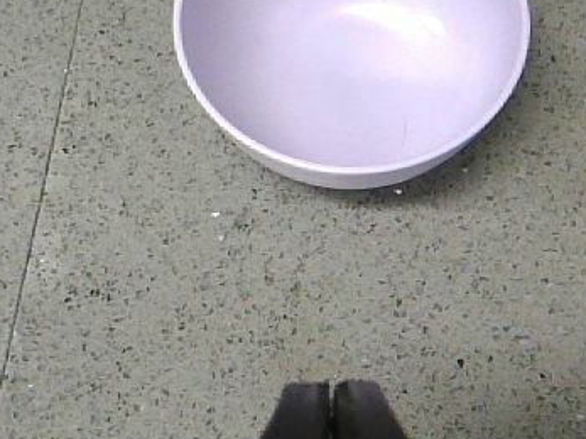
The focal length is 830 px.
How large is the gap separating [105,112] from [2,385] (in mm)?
121

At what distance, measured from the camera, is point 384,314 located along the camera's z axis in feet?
1.07

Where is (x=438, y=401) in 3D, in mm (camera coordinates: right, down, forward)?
(55, 69, 313)

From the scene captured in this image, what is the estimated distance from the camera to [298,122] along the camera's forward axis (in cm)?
34.7

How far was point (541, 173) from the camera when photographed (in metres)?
0.35

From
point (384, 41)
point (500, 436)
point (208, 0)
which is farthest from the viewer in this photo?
point (384, 41)

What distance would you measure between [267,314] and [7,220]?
11.4 centimetres

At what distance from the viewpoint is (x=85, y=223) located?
347 millimetres

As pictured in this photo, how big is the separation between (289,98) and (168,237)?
0.251ft

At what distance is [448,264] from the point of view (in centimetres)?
33.3

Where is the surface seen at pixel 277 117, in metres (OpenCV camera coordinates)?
(-0.006, -0.042, 0.346)

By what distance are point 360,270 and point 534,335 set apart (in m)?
0.07

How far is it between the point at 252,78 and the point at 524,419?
17.3cm

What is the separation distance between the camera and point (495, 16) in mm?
326

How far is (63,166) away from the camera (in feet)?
1.18

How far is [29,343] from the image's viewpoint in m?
0.33

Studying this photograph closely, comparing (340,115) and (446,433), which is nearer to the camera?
(446,433)

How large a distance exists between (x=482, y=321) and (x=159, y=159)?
0.489 ft

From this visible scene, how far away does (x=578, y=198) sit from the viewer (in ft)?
1.12

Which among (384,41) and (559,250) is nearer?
(559,250)

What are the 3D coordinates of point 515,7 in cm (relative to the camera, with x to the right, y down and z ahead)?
(8.4, -8.0, 31.3)

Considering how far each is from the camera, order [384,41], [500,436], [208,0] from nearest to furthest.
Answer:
1. [500,436]
2. [208,0]
3. [384,41]

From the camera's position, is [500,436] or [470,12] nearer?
[500,436]
